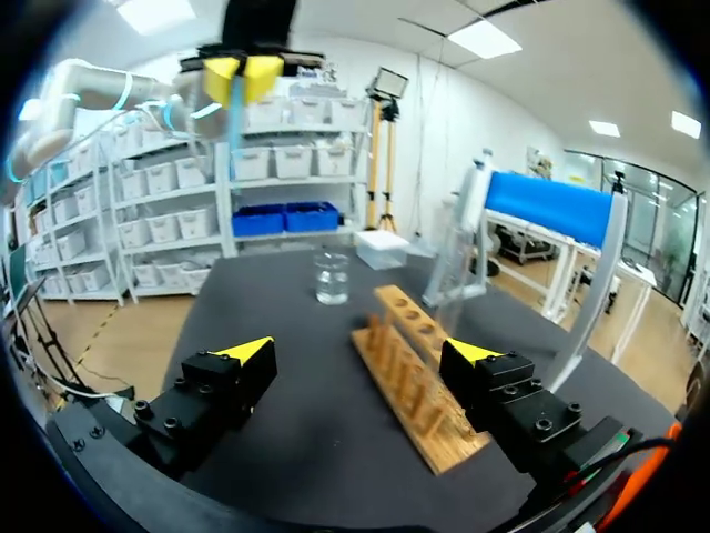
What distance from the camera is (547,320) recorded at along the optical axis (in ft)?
1.20

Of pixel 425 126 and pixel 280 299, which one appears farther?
pixel 425 126

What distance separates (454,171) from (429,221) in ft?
2.45

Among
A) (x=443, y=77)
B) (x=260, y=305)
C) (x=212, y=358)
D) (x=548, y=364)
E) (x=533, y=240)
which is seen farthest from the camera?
(x=533, y=240)

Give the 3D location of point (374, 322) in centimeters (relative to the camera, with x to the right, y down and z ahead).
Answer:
(1.8, 7.8, 28.3)

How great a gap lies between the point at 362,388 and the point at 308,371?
7.5cm

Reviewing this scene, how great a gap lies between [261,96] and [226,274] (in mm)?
544

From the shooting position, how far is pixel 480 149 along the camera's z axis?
271.0 cm

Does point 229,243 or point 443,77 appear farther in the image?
point 443,77

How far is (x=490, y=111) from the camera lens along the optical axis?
2.55 meters

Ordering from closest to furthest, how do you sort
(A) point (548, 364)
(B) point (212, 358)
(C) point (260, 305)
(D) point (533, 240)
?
(B) point (212, 358)
(A) point (548, 364)
(C) point (260, 305)
(D) point (533, 240)

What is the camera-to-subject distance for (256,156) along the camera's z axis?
4.778 ft

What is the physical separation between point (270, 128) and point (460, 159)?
2346mm

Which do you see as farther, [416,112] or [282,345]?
[416,112]

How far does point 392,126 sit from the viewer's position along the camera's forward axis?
1875 millimetres

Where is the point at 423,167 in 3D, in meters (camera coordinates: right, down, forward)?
(0.740, -1.076, 2.521)

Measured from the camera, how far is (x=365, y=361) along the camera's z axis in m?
0.30

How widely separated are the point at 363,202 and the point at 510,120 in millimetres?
2961

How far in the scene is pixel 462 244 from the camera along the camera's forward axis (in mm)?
169

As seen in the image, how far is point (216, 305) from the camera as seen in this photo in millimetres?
408

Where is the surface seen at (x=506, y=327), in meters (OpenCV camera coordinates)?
(0.276, 0.127, 0.365)

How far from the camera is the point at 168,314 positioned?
141.7cm

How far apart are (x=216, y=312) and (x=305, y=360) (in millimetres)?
223
